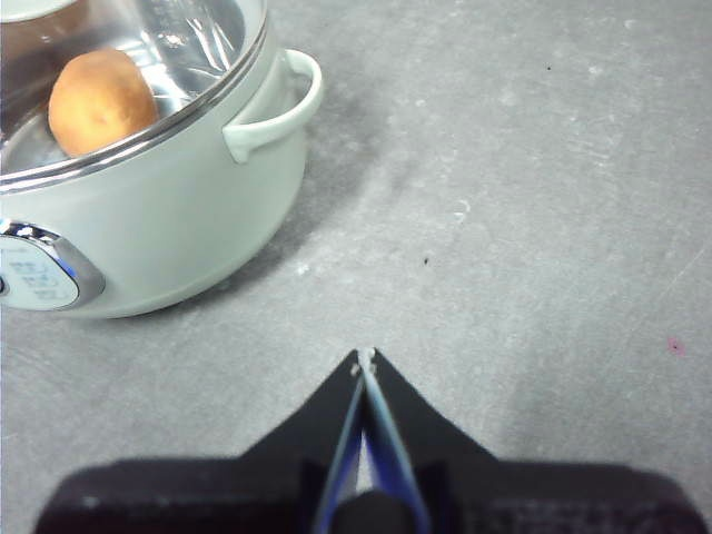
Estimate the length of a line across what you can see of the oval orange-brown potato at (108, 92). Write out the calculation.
Real span ≈ 6.4 cm
Edges: (49, 123), (141, 76)
Apparent span = √((141 - 49)² + (123 - 76)²) = 103 px
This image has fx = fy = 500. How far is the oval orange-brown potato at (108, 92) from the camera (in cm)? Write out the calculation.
Distance = focal length · real span / apparent span = 500 · 6.4 / 103 = 31.1 cm
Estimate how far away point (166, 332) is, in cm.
33.2
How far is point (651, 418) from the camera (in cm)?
27.9
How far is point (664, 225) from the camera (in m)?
0.349
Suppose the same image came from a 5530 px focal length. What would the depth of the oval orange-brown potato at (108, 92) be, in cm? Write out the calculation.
Distance = focal length · real span / apparent span = 5530 · 6.4 / 103 = 343.6 cm
